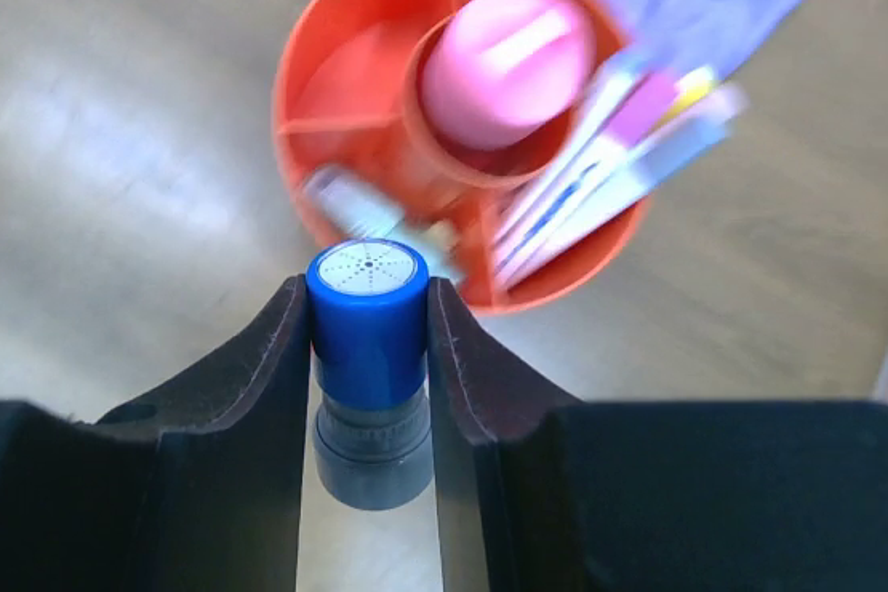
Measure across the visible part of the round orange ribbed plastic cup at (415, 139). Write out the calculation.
Actual size ~ 14.8 cm
Opposite edges: (309, 4), (544, 302)
Size in pixels = sqrt((544 - 309)**2 + (302 - 4)**2) = 380 px
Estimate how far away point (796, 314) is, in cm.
34.9
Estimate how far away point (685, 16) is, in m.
0.339
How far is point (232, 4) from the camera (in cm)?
33.3
